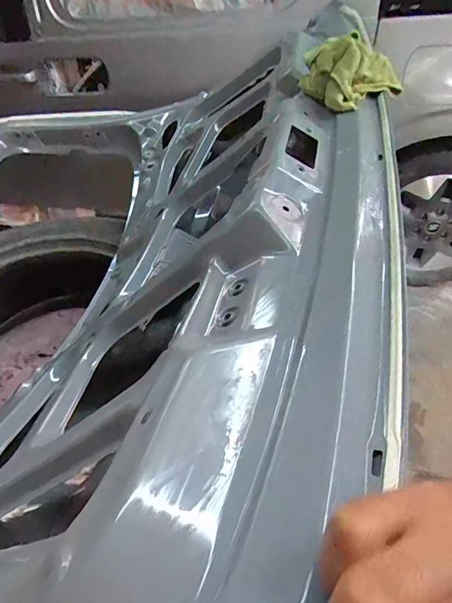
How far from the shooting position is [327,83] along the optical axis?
0.602m

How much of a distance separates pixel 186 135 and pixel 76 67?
1.339m

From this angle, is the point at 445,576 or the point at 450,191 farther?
the point at 450,191

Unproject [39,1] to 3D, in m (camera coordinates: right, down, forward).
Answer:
(-0.819, -1.314, 1.819)

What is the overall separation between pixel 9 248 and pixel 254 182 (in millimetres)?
765

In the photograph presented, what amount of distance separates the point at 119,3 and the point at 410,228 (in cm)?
167.1

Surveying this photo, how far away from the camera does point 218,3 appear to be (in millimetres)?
1827

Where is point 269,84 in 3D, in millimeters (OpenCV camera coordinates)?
(79, -389, 746)

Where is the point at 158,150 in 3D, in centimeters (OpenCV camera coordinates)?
(-16.7, -37.3, 102.6)

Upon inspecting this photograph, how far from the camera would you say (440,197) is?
1802 mm

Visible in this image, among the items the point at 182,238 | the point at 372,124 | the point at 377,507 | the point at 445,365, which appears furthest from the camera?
the point at 445,365

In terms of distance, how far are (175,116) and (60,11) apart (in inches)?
50.47

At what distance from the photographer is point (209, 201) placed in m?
0.840

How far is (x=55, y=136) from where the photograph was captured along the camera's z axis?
1.193 meters

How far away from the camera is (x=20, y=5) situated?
184.1cm

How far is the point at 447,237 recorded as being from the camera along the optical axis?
195.2 centimetres

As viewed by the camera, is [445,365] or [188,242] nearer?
[188,242]

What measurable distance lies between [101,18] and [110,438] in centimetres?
208.8

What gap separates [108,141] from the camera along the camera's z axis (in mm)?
1191

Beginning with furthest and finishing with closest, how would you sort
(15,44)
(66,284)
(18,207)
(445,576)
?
(18,207) > (15,44) > (66,284) > (445,576)

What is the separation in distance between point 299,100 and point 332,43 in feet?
0.311

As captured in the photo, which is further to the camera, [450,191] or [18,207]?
[18,207]

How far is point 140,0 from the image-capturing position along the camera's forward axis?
1.825 metres
